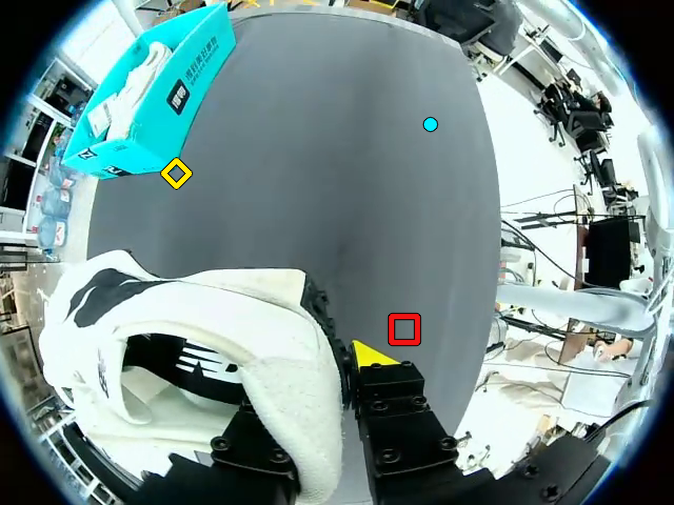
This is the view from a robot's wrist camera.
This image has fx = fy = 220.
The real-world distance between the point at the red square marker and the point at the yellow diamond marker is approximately 512 mm.
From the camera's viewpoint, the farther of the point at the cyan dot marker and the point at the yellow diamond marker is the point at the cyan dot marker.
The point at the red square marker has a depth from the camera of 364 mm.
